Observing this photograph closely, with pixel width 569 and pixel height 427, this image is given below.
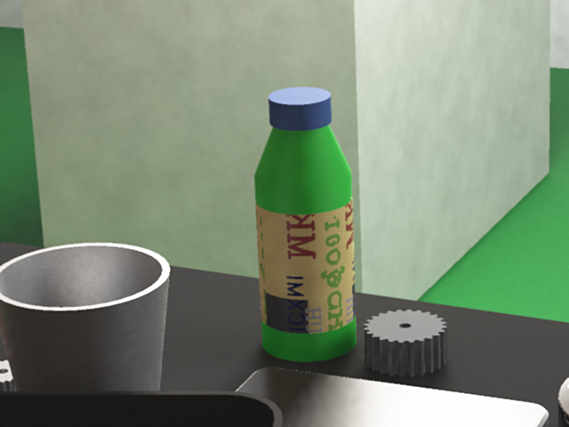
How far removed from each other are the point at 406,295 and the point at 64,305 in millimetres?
1718

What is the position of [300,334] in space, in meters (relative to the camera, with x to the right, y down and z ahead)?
(0.008, 0.059, 0.873)

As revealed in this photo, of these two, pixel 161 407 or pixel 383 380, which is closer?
pixel 161 407

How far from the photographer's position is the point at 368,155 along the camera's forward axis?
232.3 centimetres

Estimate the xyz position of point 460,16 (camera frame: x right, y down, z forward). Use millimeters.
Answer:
(255, -284, 2576)

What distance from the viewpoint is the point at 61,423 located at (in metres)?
0.748

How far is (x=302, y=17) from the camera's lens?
7.427 ft

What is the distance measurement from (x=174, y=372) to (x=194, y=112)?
152.6 centimetres

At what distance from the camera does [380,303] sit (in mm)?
943

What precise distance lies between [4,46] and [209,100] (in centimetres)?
179.4

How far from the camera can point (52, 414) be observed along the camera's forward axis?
747mm

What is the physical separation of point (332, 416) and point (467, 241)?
1.929 metres

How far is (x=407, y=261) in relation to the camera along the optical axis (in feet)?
8.183

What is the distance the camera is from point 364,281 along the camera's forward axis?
92.93 inches

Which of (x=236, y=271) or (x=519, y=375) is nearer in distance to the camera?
(x=519, y=375)

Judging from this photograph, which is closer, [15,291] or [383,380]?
[15,291]

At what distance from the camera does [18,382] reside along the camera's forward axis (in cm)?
77.1
